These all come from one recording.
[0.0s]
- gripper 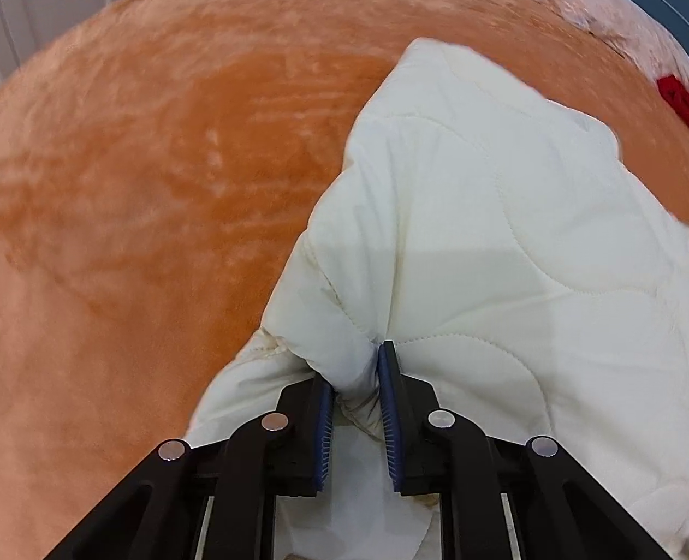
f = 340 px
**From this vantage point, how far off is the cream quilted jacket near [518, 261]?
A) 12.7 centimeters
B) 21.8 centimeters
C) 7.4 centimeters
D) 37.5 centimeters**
A

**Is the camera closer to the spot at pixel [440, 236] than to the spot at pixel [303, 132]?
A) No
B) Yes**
B

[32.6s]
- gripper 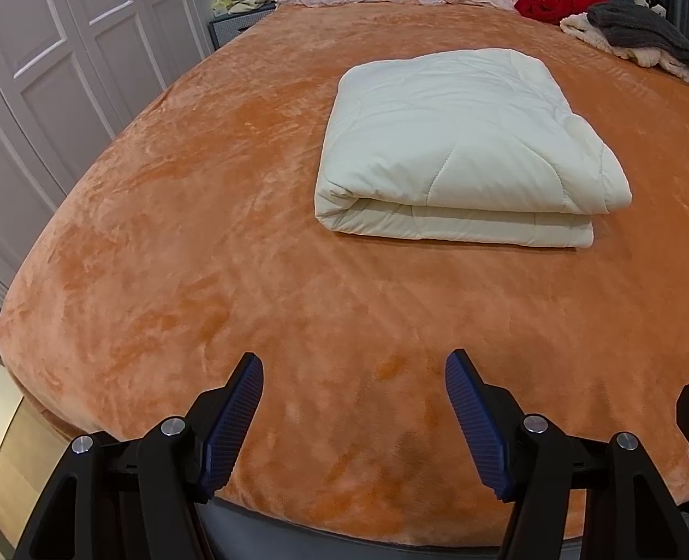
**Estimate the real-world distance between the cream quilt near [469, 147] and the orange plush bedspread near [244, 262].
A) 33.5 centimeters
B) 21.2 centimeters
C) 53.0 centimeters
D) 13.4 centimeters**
B

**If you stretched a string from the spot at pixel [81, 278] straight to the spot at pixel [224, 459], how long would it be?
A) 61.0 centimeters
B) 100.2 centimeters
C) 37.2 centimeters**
C

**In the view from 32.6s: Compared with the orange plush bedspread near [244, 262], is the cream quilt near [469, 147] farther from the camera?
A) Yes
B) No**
B

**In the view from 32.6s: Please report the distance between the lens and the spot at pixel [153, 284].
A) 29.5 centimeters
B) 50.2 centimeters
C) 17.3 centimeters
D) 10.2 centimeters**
A

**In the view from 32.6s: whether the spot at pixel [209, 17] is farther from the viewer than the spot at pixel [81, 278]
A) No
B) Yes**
B

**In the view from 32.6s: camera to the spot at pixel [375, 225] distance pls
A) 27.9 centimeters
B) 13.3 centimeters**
A

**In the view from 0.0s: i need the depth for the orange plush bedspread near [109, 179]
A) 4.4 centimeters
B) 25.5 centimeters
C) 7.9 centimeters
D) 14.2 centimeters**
D

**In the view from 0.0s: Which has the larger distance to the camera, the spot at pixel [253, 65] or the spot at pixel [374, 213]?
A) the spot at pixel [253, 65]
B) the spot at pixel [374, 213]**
A

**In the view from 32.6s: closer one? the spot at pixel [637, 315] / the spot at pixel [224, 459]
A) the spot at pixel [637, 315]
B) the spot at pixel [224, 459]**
B

